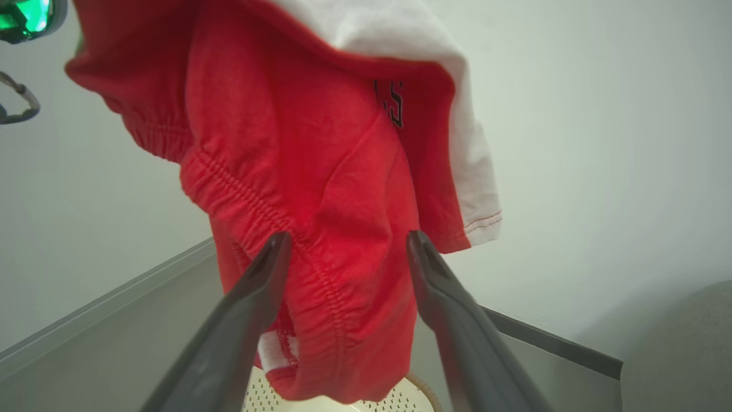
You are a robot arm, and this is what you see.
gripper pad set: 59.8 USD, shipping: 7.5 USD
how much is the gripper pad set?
59.8 USD
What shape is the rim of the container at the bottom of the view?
The visible part of its rim is curved, as if round.
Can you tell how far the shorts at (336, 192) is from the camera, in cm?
11.9 cm
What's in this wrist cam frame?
A red garment with white trim and a gathered elastic band hangs in front of the dark gripper fingers, above a pale perforated container, with plain light walls behind.
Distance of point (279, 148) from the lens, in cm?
11.9 cm
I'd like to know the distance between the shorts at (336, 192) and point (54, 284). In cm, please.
83.9 cm
